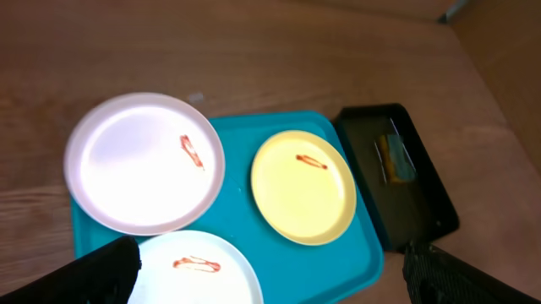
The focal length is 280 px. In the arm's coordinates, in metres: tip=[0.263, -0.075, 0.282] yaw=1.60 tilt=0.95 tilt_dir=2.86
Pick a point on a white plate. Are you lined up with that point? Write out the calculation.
White plate: at (167, 284)
Spot straight below the gripper: (179, 268)
Error right in the image ≈ -0.011 m
Error up in the image ≈ -0.017 m
Image right, in the arm's axes = (cos(yaw), sin(yaw)) = (cos(1.60), sin(1.60)) = (-0.029, 1.000)
Image up, in the arm's axes = (-sin(yaw), cos(yaw)) = (-1.000, -0.029)
Move = error right × image right + error up × image up = -0.011 × (-0.029, 1.000) + (-0.017) × (-1.000, -0.029) = (0.017, -0.011) m
Target = tip + move = (0.263, -0.075) + (0.017, -0.011) = (0.280, -0.086) m
Distance to move = √(0.017² + (-0.011)²) = 0.02025 m
Lined up (within 0.02 m)? 0.02025 ≥ 0.02, so no
